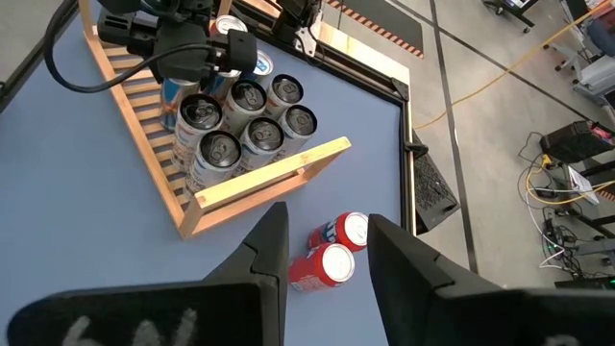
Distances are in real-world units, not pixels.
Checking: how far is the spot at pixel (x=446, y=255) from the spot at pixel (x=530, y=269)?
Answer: around 84 cm
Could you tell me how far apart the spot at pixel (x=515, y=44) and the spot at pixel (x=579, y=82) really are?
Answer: around 98 cm
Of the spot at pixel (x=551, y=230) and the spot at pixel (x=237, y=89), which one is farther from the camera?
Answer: the spot at pixel (x=551, y=230)
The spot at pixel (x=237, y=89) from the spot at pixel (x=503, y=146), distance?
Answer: around 299 cm
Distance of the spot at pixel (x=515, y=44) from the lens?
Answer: around 410 cm
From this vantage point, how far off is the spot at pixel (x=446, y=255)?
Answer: around 192 cm
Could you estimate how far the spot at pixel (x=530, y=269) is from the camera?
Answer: around 223 cm
